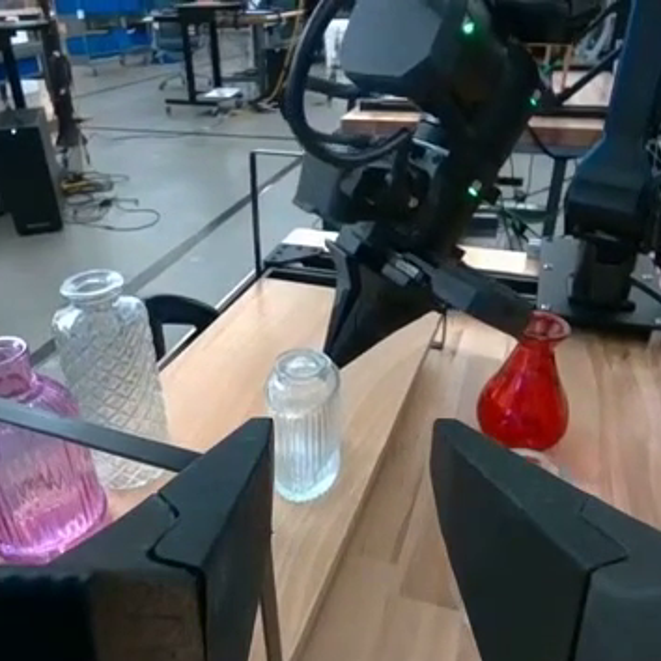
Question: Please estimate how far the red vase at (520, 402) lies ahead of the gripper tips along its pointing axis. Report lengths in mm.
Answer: 315

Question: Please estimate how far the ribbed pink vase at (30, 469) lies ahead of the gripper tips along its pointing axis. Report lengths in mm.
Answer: 163

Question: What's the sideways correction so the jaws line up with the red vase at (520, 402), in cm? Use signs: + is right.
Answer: 14.9

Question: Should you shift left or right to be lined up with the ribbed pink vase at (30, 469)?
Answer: left

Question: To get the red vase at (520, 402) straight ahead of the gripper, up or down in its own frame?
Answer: down

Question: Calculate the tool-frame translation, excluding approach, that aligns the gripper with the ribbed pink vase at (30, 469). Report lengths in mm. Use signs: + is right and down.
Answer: (-148, 107)

